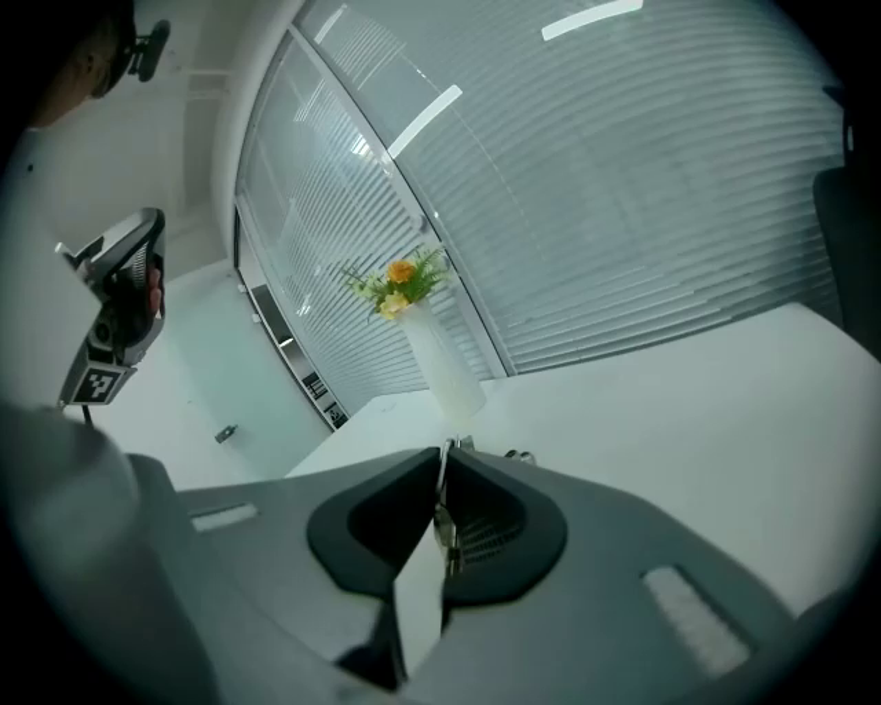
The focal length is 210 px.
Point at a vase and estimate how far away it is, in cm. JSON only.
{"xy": [454, 386], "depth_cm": 38.6}
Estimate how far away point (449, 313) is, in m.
0.49
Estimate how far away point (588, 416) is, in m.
0.25
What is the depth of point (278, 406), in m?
1.59
